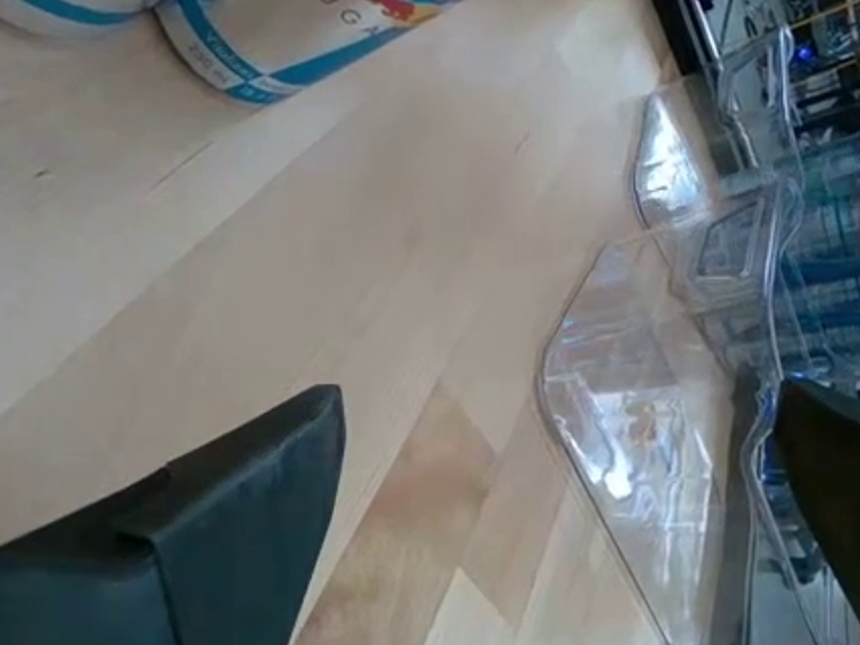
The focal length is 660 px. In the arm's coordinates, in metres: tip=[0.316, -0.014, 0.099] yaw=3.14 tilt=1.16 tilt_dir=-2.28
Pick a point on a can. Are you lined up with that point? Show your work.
Can: at (276, 17)
Spot straight below the gripper: (186, 480)
Offset right in the image ≈ -0.025 m, after correcting for the viewing angle (in raw pixels, the point is right of the landing spot)
Offset up in the image ≈ 0.106 m
Image right, in the arm's axes = (cos(yaw), sin(yaw)) = (cos(3.14), sin(3.14)) = (-1.000, 0.002)
Image up, in the arm's axes = (-sin(yaw), cos(yaw)) = (-0.002, -1.000)
Move = offset right × image right + offset up × image up = -0.025 × (-1.000, 0.002) + 0.106 × (-0.002, -1.000) = (0.025, -0.106) m
Target = tip + move = (0.316, -0.014) + (0.025, -0.106) = (0.341, -0.120) m
Distance to move = √(0.025² + (-0.106)²) = 0.109 m
Lined up (within 0.02 m)? 0.109 ≥ 0.02, so no
